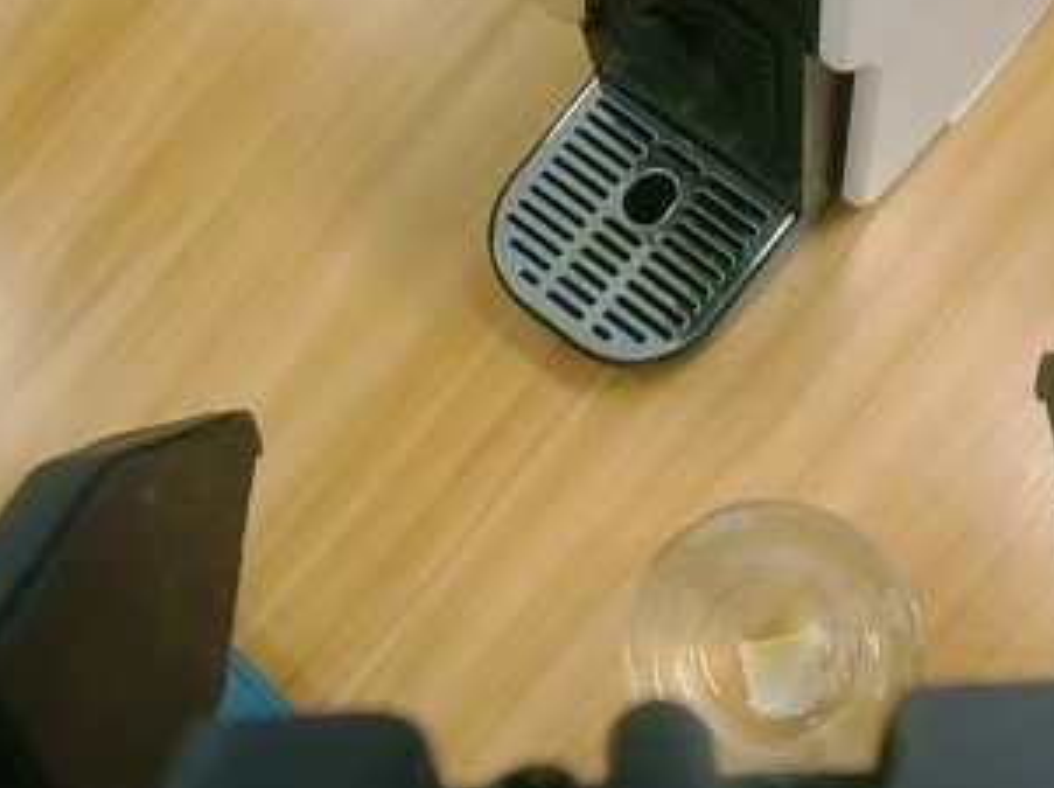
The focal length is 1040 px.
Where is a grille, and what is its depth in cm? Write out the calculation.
Position in the image: (635, 236)
Endpoints: (527, 164), (726, 307)
Apparent span = √((726 - 527)² + (307 - 164)²) = 245 px
True span ≈ 8.1 cm
Depth = focal length × true span / apparent span = 1040 × 8.1 / 245 = 34.4 cm
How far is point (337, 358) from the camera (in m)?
0.36
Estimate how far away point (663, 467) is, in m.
0.34
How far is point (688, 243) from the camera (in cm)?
32.8
